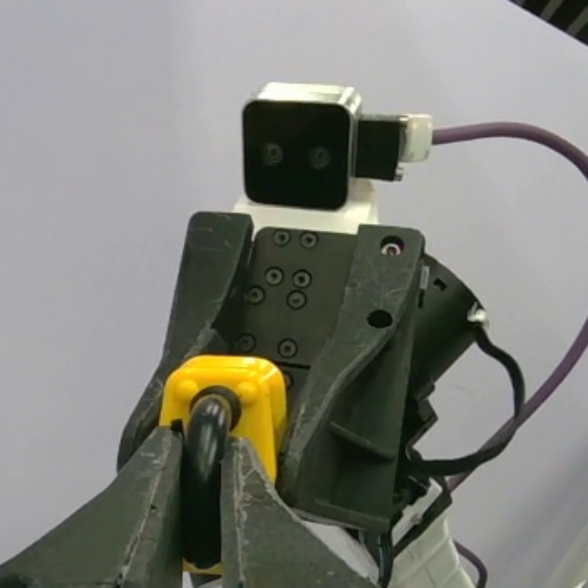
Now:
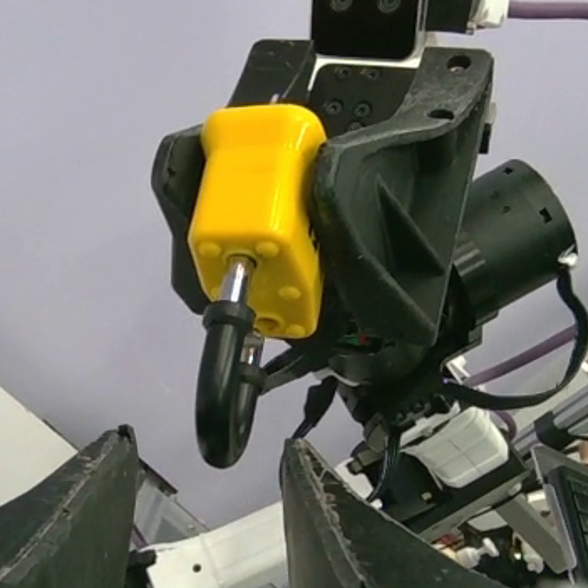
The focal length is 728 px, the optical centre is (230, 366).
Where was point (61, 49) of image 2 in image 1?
[56, 373]
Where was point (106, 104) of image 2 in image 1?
[97, 409]
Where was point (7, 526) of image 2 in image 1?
on the gripper
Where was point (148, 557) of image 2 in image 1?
out of view
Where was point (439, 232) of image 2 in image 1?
moved
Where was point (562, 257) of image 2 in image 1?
moved
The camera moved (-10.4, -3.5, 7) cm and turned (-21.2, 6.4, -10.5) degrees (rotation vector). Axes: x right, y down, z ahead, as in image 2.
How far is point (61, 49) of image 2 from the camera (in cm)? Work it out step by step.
Same point in image 1: (56, 373)
Lens distortion: small
Corrected for the turn = (56, 373) rotated by (21.2, -6.4, 10.5) degrees = (-22, 43)
Disparity in x = -22 - 61 = -83 px
Pixels from centre = -22 - 230 = -252 px
Depth = (focal length * move right - pixels from centre * move ahead) / disparity = (728 * (-10.4) - (-252) * 7) / (-83) = (-7571.2 - (-1764)) / (-83) = -5807.2 / (-83) = 70.0 cm
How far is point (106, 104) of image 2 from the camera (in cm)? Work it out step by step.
Same point in image 1: (97, 409)
Lens distortion: small
Corrected for the turn = (97, 409) rotated by (21.2, -6.4, 10.5) degrees = (20, 94)
Disparity in x = 20 - 106 = -86 px
Pixels from centre = 20 - 230 = -210 px
Depth = (focal length * move right - pixels from centre * move ahead) / disparity = (728 * (-10.4) - (-210) * 7) / (-86) = (-7571.2 - (-1470)) / (-86) = -6101.2 / (-86) = 70.9 cm
